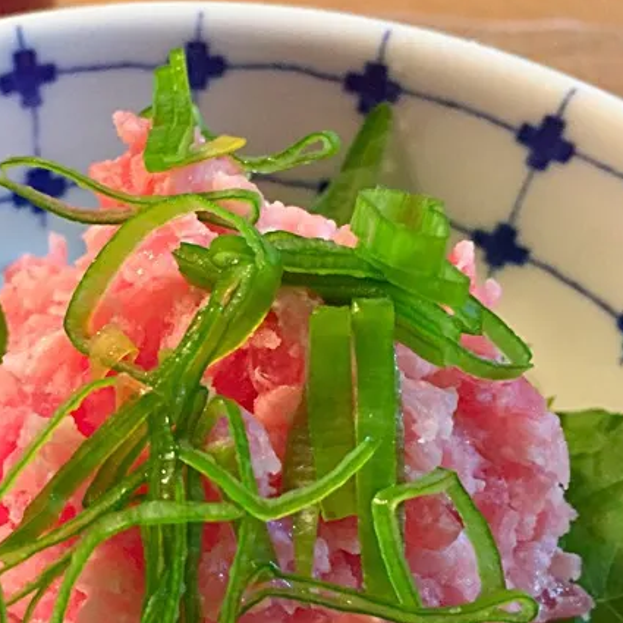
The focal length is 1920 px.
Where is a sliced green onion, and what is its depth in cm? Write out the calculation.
Position in the image: (375, 425)
Edge pixels: (375, 296), (375, 595)
Apparent size = 595 - 296 = 299 px
Actual size: about 3.7 cm
Distance = focal length * actual size / apparent size = 1920 * 3.7 / 299 = 23.8 cm
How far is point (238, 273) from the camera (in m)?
0.242
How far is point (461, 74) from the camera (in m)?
0.321
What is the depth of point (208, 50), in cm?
33.2
